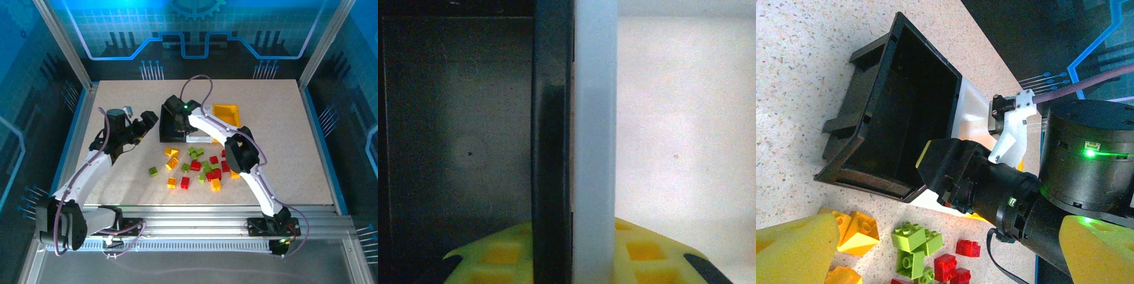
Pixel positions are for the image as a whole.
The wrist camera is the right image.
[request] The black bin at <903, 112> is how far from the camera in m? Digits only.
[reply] 0.327
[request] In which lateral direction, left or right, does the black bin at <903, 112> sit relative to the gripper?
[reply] left
